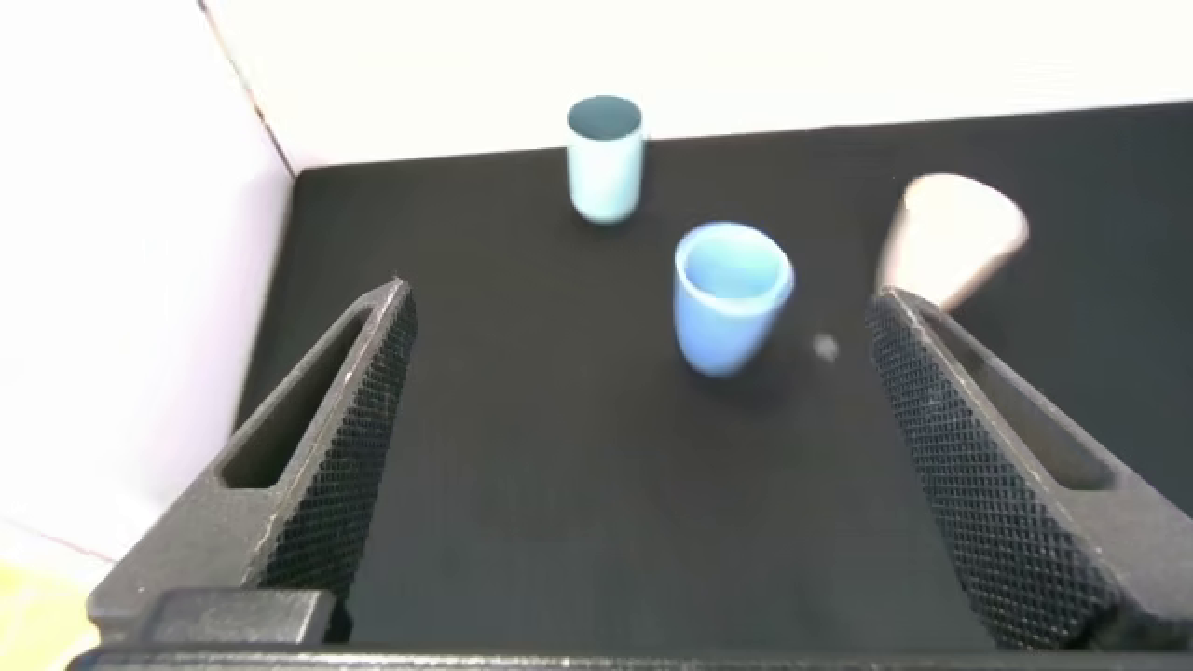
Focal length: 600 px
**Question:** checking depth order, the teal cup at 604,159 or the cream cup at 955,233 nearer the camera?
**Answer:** the cream cup

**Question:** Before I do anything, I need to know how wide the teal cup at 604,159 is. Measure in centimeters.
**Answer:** 6.7cm

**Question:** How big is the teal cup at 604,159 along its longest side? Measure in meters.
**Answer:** 0.115m

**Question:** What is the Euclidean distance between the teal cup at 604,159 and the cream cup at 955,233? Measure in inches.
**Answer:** 10.7in

